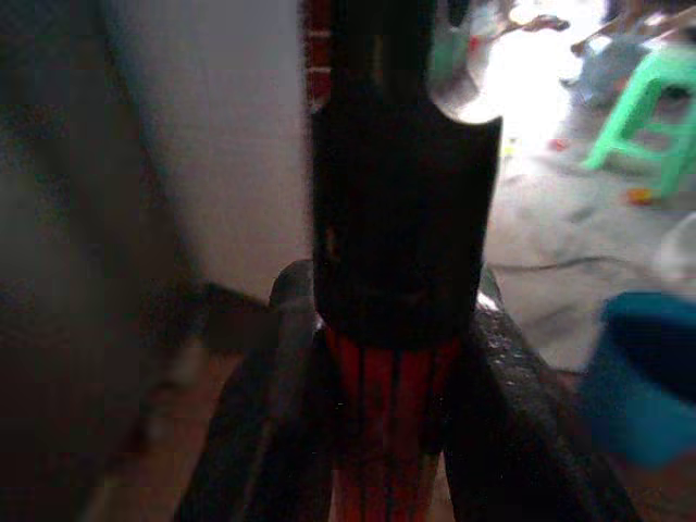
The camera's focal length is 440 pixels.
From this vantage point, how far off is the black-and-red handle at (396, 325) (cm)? Roughly 5.9 centimetres.
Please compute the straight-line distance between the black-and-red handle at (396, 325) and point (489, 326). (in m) 0.016 metres
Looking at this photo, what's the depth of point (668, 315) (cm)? 85.3 centimetres or so.
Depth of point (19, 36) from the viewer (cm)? Looks like 49.6 centimetres.
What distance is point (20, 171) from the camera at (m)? 0.510 metres.
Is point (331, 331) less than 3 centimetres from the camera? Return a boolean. false
